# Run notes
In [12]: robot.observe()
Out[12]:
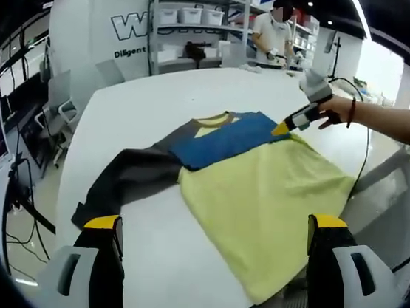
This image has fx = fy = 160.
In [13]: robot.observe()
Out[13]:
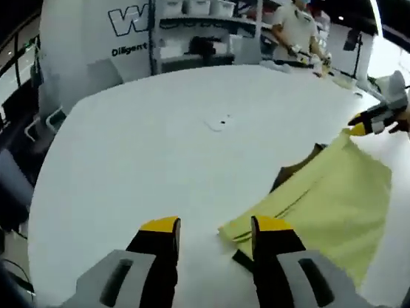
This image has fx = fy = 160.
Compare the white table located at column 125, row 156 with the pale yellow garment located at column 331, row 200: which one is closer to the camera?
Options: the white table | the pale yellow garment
the pale yellow garment
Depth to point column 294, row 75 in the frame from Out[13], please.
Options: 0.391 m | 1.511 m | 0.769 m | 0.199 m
0.769 m
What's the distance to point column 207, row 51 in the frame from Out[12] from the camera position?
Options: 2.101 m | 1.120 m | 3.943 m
2.101 m
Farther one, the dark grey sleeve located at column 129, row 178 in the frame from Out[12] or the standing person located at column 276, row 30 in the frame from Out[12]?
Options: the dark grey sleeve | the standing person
the standing person
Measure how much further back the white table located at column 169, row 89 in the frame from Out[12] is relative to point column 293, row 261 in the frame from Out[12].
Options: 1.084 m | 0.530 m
0.530 m
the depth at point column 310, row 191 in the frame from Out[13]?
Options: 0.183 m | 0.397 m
0.183 m
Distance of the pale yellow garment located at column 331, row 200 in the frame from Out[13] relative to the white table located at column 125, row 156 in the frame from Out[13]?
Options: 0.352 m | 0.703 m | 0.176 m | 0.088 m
0.352 m
